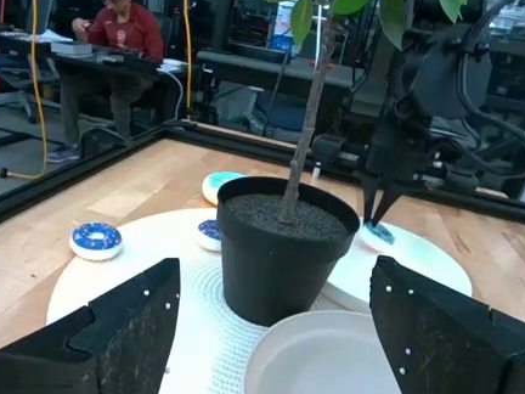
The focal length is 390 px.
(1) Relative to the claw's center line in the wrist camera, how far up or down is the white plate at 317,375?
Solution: down by 16.3 centimeters
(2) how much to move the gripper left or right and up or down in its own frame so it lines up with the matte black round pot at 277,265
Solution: right by 1.7 centimeters / down by 8.8 centimeters
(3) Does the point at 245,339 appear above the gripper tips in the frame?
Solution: nope
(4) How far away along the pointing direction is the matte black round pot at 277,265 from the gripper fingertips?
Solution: 17.1 centimeters
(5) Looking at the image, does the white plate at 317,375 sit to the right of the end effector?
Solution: yep
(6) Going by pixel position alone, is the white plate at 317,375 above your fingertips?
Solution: nope
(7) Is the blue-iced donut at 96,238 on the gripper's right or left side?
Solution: left
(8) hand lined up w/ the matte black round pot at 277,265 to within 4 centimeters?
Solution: nope
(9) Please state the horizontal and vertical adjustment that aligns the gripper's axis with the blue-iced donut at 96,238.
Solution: left by 15.4 centimeters / down by 10.5 centimeters
